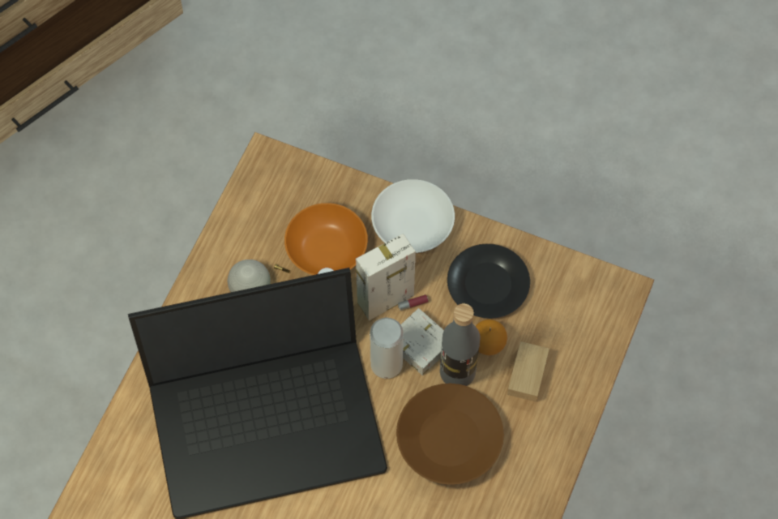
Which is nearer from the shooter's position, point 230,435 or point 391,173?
point 230,435

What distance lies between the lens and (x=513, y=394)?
2.705 m

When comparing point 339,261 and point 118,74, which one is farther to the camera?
point 118,74

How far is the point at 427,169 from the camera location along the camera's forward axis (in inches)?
147.96

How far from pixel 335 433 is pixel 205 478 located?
220 millimetres

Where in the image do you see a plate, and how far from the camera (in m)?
(489, 280), 2.803 m

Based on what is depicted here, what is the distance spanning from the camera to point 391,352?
8.619 ft

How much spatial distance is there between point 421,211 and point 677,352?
93.8 cm

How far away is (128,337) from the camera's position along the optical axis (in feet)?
11.702

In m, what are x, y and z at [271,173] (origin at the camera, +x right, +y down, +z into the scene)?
(-0.206, -0.151, 2.900)

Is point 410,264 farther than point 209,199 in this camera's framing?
No

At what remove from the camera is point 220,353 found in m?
2.673

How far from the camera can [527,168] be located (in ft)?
12.336

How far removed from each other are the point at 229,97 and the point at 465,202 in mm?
611

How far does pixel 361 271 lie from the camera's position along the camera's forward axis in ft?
8.688

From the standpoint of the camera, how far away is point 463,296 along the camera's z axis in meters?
2.782

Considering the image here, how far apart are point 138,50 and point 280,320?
4.795 ft

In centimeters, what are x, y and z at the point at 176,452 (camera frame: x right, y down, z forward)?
(-34.3, 31.1, 265.3)
